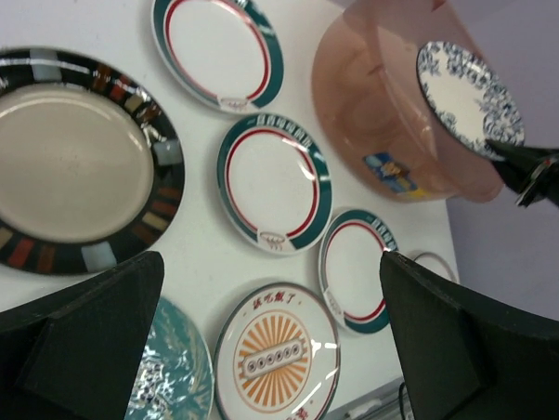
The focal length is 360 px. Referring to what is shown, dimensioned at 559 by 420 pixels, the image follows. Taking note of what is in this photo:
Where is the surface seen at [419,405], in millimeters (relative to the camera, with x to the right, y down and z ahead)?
(42, 59, 107)

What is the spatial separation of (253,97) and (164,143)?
0.534 feet

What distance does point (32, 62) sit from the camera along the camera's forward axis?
34.5 centimetres

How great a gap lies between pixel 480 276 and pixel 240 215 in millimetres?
613

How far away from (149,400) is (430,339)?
0.350 meters

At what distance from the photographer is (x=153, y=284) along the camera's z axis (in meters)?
0.140

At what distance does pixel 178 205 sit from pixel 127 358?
0.972 ft

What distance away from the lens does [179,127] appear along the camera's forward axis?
445 mm

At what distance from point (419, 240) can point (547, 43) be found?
1.513ft

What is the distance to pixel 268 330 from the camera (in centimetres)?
46.6

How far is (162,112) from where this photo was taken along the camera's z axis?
1.346ft

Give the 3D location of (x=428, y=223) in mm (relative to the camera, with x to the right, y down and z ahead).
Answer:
(311, 28, 749)

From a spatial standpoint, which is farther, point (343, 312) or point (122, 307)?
point (343, 312)

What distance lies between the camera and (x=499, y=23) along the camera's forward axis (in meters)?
0.774

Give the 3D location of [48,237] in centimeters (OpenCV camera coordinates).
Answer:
(-21.4, 2.5, 33.6)

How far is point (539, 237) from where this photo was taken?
0.706 m

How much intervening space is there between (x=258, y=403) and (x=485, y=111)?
0.538 metres

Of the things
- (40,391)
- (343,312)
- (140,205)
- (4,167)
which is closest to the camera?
(40,391)

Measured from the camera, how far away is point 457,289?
0.098 metres

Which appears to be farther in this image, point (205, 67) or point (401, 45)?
point (401, 45)

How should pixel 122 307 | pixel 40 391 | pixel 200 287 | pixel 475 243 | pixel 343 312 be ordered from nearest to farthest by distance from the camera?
pixel 40 391 → pixel 122 307 → pixel 200 287 → pixel 343 312 → pixel 475 243

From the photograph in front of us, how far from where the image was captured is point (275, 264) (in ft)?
1.618

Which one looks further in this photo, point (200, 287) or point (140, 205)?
point (200, 287)
